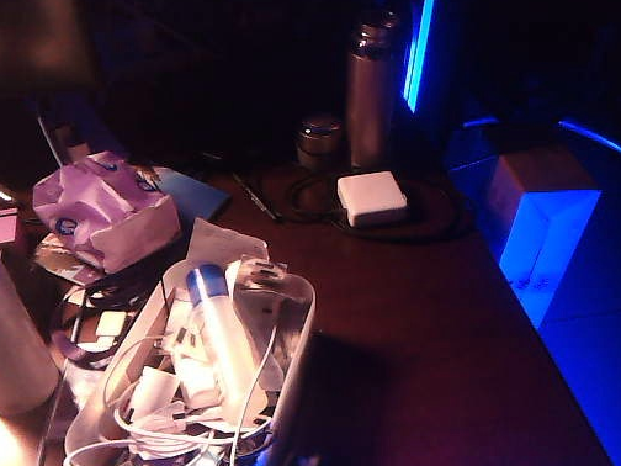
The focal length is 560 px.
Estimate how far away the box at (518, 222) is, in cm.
83.4
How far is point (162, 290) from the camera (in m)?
0.54
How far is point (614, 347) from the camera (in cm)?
152.1
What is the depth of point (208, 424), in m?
0.46
